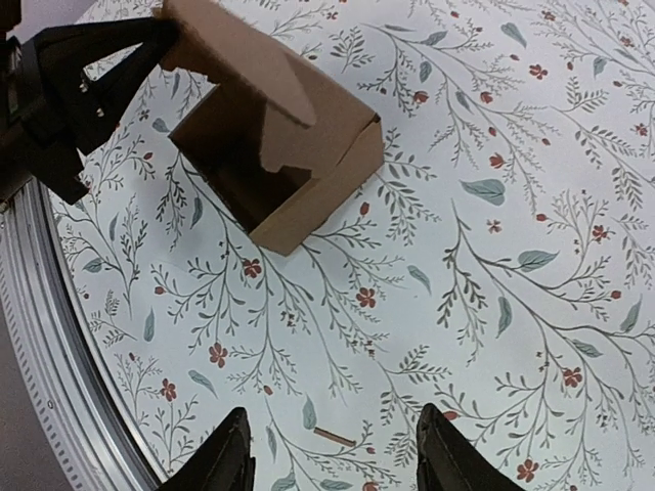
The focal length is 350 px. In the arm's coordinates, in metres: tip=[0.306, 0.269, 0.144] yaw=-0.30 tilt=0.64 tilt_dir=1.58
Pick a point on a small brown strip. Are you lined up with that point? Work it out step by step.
Small brown strip: at (319, 432)
Spot straight below the gripper: (378, 354)
Error right in the picture ≈ -0.043 m
Error up in the picture ≈ -0.058 m
Picture right, in the arm's axes = (cos(yaw), sin(yaw)) = (cos(-0.30), sin(-0.30)) = (0.955, -0.296)
Picture up, in the arm's axes = (-sin(yaw), cos(yaw)) = (0.296, 0.955)
Move = error right * picture right + error up * picture up = -0.043 * (0.955, -0.296) + (-0.058) * (0.296, 0.955) = (-0.058, -0.043) m
Goal = tip + move = (0.306, 0.269) + (-0.058, -0.043) = (0.248, 0.226) m
Distance to move = sqrt((-0.058)^2 + (-0.043)^2) = 0.072 m
Lined up (within 0.02 m)? 0.072 >= 0.02, so no
